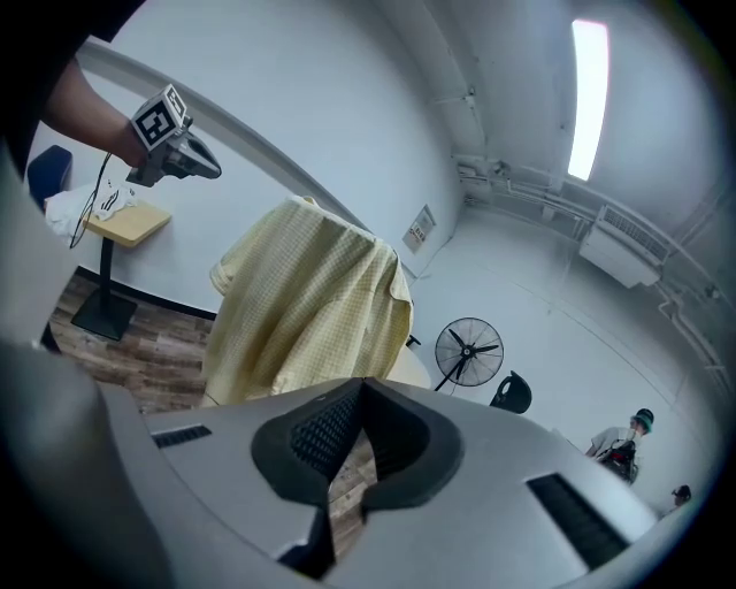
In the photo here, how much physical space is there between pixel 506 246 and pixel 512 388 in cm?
216.6

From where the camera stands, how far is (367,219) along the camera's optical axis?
1.587m

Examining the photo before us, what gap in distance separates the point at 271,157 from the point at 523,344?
315.2 cm

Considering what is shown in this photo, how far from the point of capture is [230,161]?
80.8 centimetres

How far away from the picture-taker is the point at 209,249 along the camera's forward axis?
3.299ft

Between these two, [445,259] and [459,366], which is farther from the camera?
[445,259]

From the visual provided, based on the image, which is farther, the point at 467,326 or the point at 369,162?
the point at 467,326

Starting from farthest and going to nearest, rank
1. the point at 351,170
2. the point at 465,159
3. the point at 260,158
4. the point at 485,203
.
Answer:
the point at 485,203 > the point at 465,159 > the point at 351,170 > the point at 260,158

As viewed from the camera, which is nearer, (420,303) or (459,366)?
(459,366)

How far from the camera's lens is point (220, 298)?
3.990 ft

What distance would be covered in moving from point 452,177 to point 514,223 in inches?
45.90

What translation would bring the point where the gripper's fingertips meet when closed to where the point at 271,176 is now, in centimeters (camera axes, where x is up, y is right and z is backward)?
(90.3, -70.4, -93.1)

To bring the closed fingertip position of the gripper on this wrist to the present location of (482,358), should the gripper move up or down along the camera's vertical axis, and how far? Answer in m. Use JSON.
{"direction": "down", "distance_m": 0.698}

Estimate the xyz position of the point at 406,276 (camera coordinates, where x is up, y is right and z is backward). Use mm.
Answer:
(236, 563, -2559)

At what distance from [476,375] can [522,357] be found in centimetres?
68.5

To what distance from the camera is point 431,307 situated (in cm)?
251.1

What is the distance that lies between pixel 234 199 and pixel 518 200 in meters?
3.198

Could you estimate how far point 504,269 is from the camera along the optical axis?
6.710 ft

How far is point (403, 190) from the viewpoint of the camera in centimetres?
165.7

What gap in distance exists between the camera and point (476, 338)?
1802 millimetres

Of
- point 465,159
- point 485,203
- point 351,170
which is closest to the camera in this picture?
point 351,170

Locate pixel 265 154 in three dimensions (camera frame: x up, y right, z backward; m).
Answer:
(0.963, -0.726, -0.916)

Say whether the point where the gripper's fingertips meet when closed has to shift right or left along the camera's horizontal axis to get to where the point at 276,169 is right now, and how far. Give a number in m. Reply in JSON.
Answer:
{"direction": "left", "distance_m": 0.670}

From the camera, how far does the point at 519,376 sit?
2.336 ft

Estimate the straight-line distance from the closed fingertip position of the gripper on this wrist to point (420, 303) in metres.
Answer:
2.654

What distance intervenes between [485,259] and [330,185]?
7.433 feet

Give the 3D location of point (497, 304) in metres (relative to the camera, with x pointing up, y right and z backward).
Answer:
(-0.158, 1.708, -2.003)
